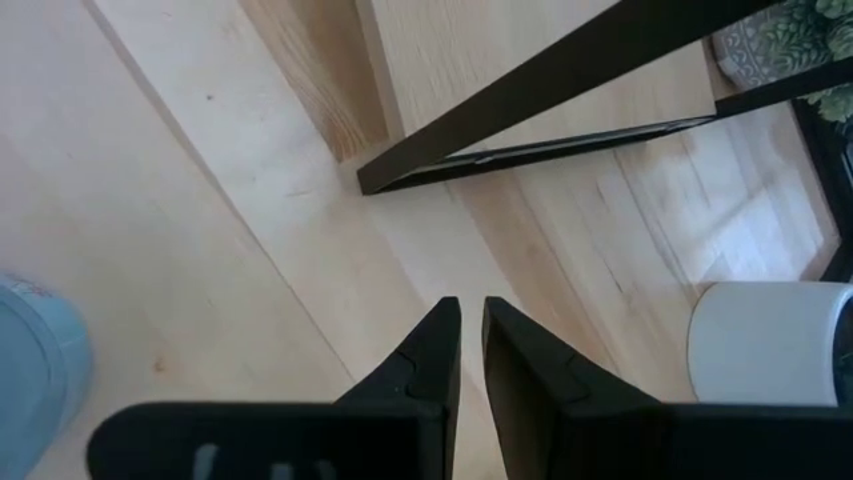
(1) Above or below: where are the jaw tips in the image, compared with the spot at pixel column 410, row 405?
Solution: Above.
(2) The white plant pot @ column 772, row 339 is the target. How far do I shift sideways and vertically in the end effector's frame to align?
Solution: 18.4 centimeters right, then 8.2 centimeters down.
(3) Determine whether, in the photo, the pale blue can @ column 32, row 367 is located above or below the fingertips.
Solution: Below.
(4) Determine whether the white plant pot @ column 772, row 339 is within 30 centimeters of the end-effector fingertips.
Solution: Yes.
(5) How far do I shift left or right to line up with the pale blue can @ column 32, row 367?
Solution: 11.0 centimeters left.
